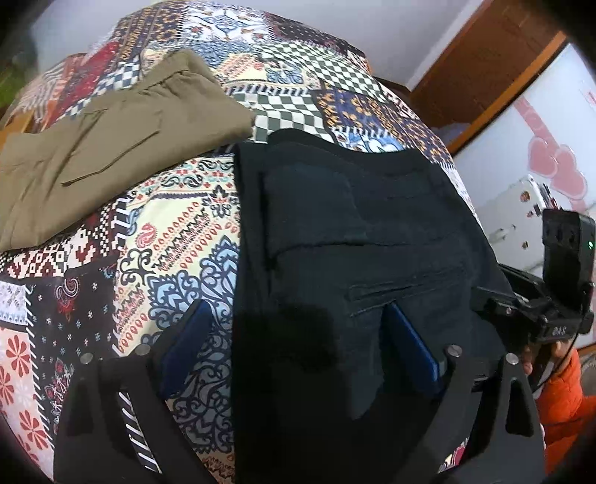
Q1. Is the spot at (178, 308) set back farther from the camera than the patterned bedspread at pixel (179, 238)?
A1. no

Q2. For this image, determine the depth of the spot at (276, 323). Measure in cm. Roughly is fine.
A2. ~10 cm

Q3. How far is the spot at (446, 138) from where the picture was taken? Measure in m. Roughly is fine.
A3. ~1.32 m

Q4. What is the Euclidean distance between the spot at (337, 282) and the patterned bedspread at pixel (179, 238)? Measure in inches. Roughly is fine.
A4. ~4 in

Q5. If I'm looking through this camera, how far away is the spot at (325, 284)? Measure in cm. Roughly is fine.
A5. ~10 cm

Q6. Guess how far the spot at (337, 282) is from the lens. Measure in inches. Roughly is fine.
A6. ~4 in

